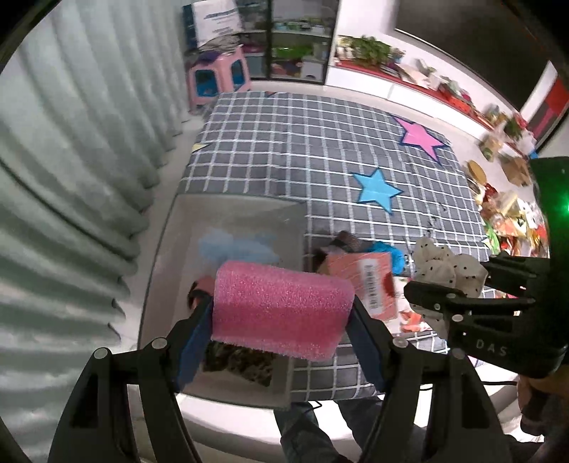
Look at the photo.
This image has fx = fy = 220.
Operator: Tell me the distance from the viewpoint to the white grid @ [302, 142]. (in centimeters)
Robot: 48.2 centimeters from the camera.
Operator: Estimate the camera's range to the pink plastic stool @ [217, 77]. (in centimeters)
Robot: I'd say 100.5 centimeters.
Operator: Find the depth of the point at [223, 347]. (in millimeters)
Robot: Approximately 256 millimeters.
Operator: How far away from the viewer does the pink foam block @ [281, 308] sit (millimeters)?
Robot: Approximately 99 millimeters.
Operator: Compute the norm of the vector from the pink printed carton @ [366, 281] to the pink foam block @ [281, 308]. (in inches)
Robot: Around 5.9 inches.
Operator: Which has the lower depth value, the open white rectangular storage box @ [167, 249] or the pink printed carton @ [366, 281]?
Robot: The pink printed carton is closest.
